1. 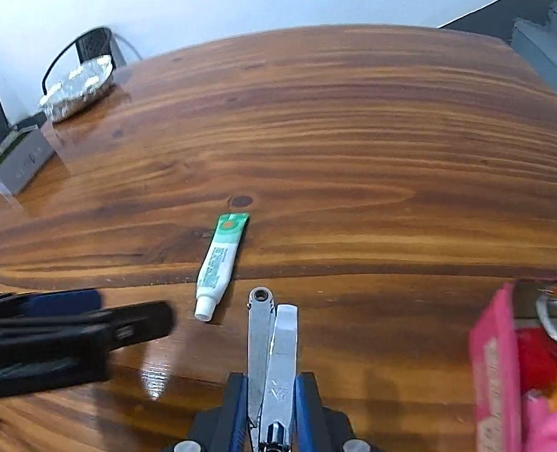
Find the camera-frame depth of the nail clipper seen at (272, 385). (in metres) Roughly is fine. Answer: 0.11
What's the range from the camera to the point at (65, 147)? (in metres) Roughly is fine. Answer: 0.49
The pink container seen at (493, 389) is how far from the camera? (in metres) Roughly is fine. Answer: 0.13
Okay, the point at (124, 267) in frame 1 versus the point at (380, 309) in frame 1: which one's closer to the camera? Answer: point at (380, 309) in frame 1
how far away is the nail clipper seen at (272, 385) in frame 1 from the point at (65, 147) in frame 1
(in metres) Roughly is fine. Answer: 0.56
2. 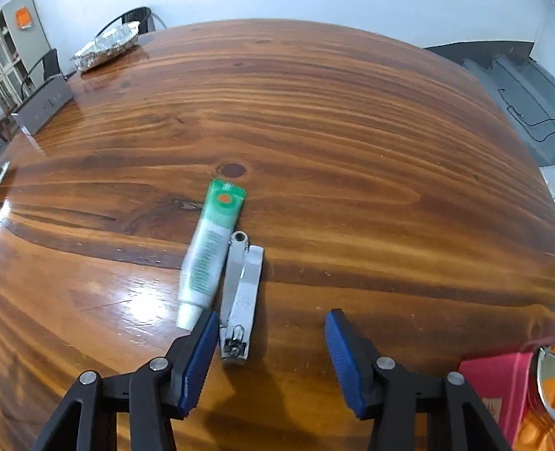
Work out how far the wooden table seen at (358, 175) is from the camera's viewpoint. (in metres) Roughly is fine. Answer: 0.18
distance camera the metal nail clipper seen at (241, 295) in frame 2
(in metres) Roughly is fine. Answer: 0.13
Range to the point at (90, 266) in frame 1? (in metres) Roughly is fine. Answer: 0.29
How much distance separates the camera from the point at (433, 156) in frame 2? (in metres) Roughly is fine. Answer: 0.20
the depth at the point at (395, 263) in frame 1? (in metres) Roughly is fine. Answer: 0.23
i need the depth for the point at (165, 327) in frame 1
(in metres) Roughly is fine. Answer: 0.16
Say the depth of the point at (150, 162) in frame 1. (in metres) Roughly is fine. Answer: 0.38
